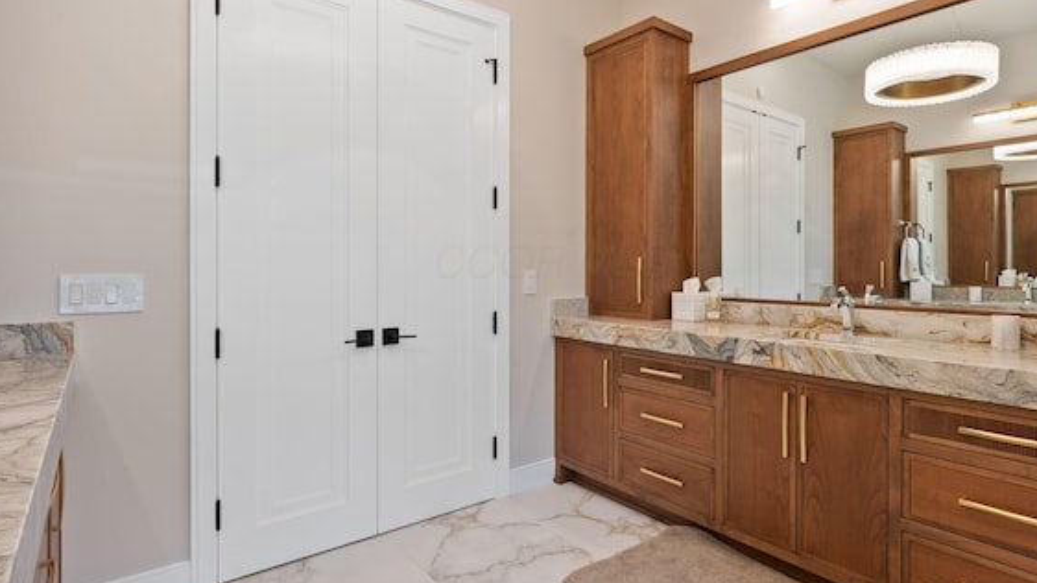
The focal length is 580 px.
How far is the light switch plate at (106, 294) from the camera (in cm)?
193.8
